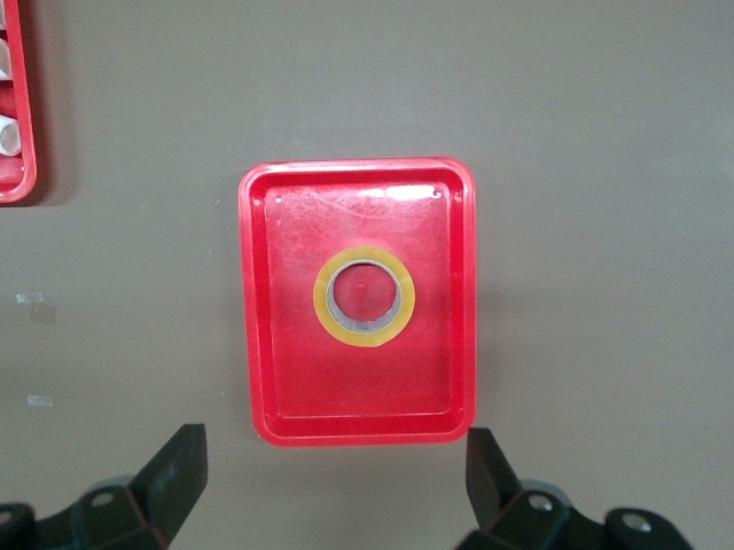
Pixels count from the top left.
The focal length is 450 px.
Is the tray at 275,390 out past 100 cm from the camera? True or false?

false

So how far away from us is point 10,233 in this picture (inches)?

approx. 20.8 in

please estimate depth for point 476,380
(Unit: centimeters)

approx. 54.6 cm

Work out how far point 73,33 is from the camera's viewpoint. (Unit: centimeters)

approx. 50.1 cm

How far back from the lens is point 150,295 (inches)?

approx. 21.1 in

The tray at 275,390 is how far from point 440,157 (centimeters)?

approx. 33.9 cm

